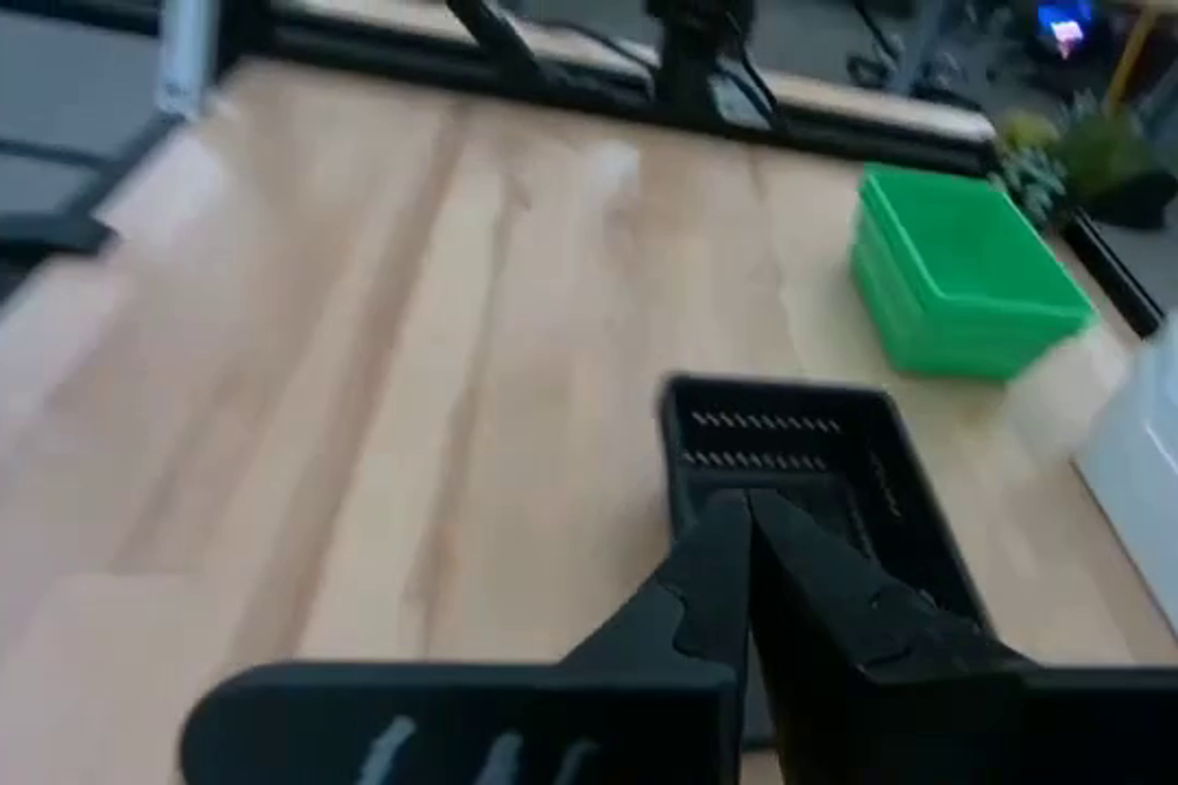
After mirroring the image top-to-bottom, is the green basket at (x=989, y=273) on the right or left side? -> Right
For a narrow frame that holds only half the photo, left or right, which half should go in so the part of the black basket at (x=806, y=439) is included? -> Right
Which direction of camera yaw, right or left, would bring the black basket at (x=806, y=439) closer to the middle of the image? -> Right
